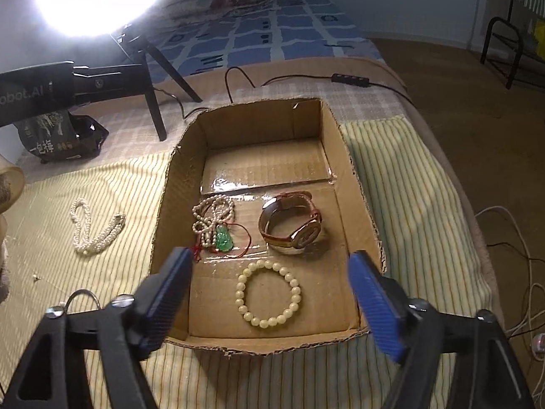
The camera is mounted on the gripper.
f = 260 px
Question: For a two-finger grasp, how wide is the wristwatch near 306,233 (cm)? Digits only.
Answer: 6.2

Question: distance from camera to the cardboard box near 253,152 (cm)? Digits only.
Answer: 33.3

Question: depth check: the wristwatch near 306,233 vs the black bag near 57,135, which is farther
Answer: black bag

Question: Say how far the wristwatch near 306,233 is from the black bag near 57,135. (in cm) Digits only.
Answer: 48.2

